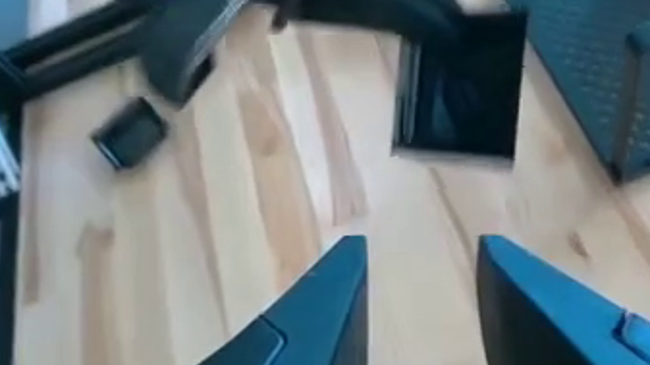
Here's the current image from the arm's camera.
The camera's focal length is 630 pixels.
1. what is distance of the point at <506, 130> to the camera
10.3 in
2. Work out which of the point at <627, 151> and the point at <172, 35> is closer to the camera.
The point at <172, 35>
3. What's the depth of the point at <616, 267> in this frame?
16.0 in
